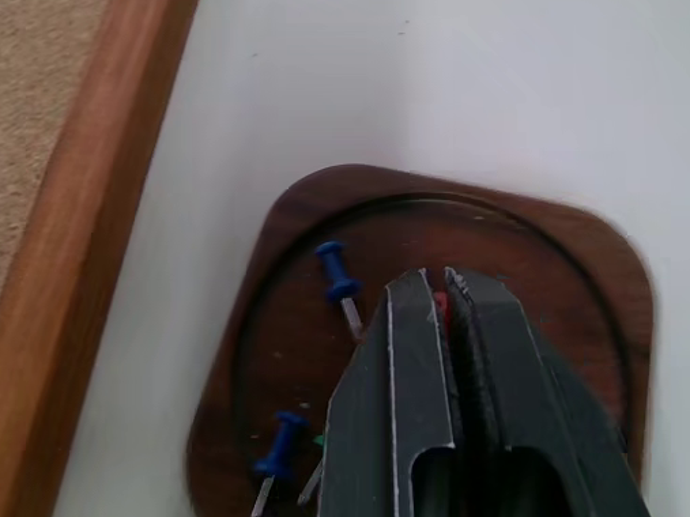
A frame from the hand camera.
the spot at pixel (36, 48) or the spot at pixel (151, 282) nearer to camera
The spot at pixel (151, 282).
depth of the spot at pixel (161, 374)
128 mm.
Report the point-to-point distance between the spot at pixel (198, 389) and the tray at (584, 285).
95 mm.
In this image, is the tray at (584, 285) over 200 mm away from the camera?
No.
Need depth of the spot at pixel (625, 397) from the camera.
116 mm.
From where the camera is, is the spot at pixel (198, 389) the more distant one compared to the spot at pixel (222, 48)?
No.
